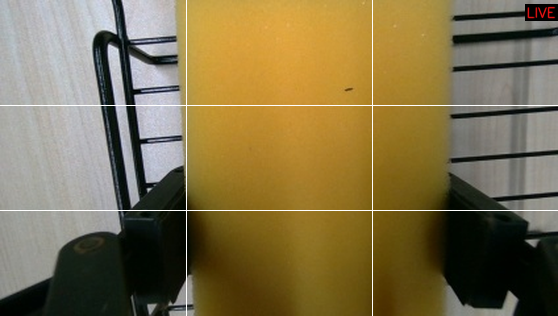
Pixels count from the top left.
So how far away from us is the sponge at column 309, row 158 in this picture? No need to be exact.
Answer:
It's about 0.06 meters away.
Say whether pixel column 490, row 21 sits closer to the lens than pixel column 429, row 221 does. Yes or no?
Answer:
no
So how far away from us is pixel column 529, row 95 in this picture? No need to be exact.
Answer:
Maybe 0.14 meters.
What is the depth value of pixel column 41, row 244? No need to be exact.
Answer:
Maybe 0.15 meters.
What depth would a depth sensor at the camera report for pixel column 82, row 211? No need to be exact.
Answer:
It's about 0.15 meters away.
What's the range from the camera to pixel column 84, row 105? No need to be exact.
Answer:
Roughly 0.14 meters from the viewpoint.
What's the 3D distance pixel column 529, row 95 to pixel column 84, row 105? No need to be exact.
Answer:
0.22 meters or so.
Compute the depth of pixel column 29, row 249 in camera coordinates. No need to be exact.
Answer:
Roughly 0.15 meters from the viewpoint.
